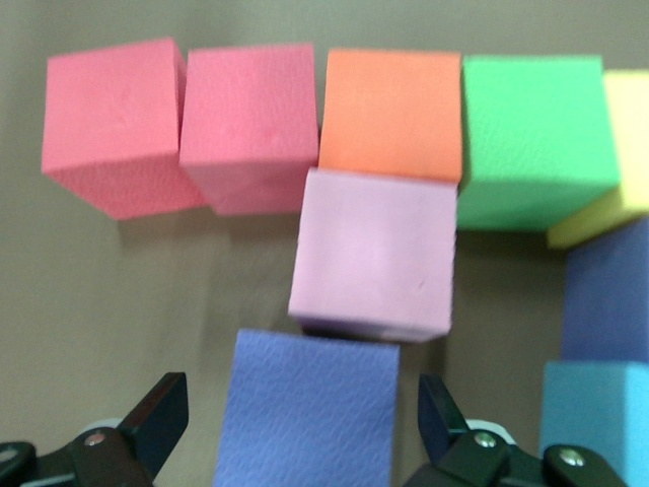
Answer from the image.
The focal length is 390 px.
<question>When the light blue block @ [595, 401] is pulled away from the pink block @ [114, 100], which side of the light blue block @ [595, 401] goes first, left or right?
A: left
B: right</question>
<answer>B: right</answer>
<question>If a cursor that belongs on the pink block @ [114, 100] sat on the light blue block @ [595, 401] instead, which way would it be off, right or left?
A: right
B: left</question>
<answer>A: right</answer>
